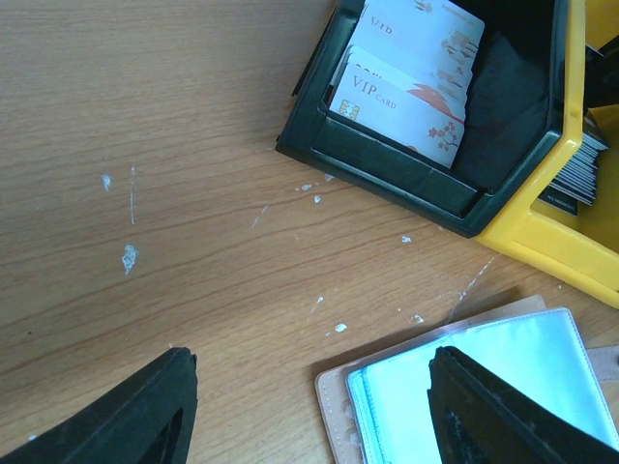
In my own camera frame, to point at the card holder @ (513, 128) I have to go up.
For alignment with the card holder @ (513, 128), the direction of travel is right.
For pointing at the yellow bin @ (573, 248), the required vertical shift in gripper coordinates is down.
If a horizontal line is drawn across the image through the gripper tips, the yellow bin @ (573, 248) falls above it.
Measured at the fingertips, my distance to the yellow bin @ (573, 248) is 8 inches.
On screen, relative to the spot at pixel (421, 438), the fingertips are higher.
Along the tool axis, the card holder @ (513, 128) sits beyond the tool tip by 5 inches.
